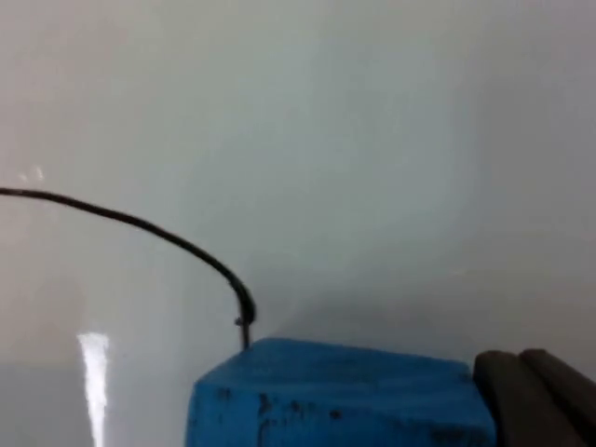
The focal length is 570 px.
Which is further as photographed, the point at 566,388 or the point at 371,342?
the point at 371,342

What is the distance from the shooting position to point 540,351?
0.119 m

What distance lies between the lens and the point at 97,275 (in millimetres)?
161

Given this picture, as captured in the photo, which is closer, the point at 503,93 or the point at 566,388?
the point at 566,388

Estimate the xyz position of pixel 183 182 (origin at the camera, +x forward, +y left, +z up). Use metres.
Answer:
(0.157, 0.031, 0.016)

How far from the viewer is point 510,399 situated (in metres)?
0.097

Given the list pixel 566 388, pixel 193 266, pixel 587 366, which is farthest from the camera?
pixel 193 266

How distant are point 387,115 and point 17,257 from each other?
0.371ft

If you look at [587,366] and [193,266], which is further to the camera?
[193,266]

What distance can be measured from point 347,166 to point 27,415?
4.54 inches

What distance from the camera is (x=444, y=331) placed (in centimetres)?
14.0

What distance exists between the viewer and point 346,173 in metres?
0.147

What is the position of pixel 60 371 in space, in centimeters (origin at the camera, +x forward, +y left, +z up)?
(16.2, 6.7, -3.7)

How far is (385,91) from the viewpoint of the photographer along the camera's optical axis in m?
0.146

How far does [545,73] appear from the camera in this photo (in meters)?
0.138

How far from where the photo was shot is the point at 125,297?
0.159 metres

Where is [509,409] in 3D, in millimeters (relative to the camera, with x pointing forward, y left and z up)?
(94, -35, -28)

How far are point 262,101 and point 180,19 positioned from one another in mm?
34

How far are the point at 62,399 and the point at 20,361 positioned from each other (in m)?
0.017

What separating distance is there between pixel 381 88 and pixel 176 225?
0.216 feet

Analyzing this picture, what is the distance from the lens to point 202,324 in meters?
0.154

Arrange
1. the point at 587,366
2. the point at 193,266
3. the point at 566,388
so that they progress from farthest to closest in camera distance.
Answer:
the point at 193,266, the point at 587,366, the point at 566,388
